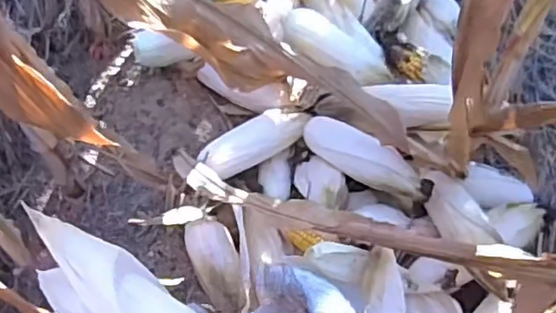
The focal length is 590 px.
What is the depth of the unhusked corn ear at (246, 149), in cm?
89.1
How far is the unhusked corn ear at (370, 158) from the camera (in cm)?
83.7
